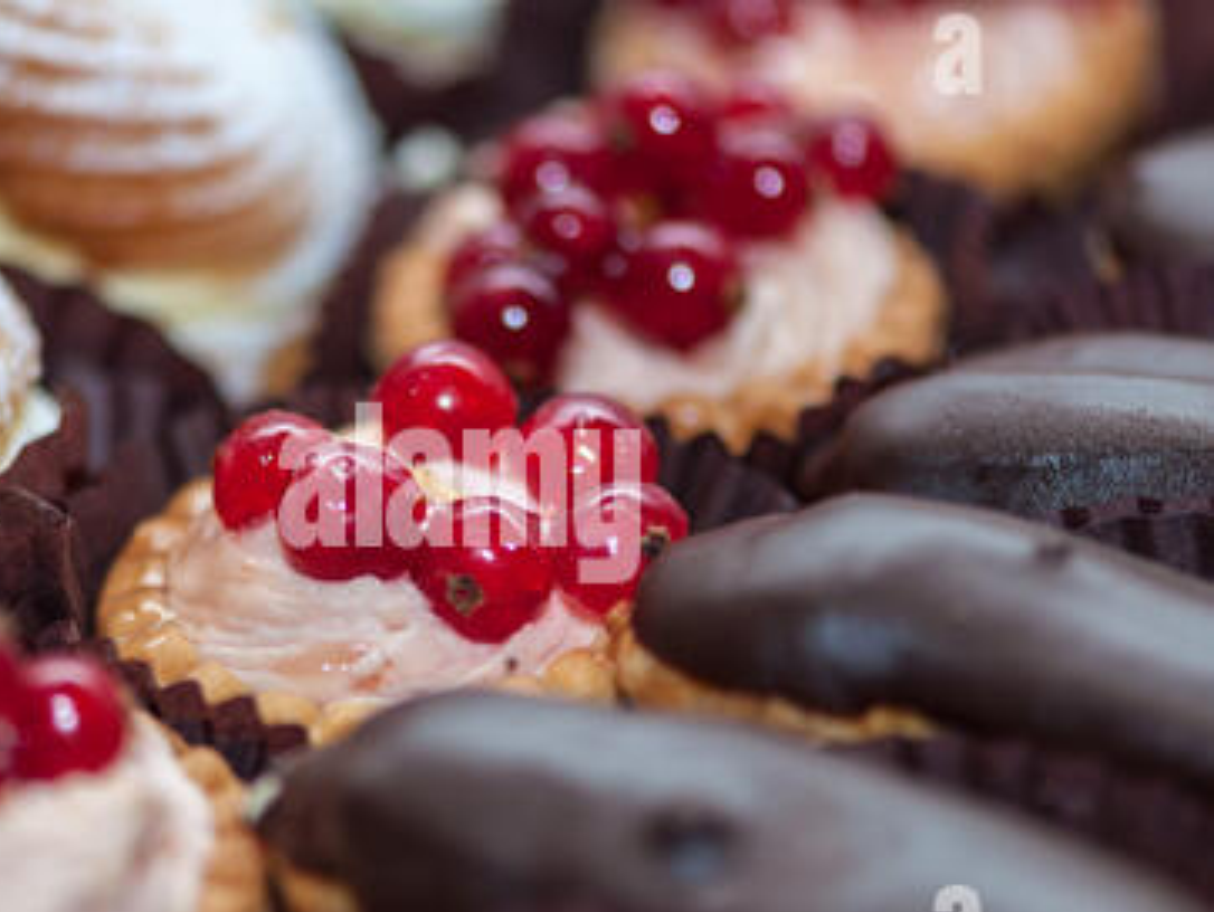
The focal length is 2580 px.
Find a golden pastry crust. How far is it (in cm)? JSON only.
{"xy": [689, 410], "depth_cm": 22.5}
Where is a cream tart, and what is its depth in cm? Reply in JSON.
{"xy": [400, 551], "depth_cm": 18.9}
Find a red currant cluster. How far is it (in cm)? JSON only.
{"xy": [467, 531], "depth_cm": 18.4}
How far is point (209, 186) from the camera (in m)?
0.249
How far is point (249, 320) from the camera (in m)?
0.261
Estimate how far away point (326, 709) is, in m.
0.190
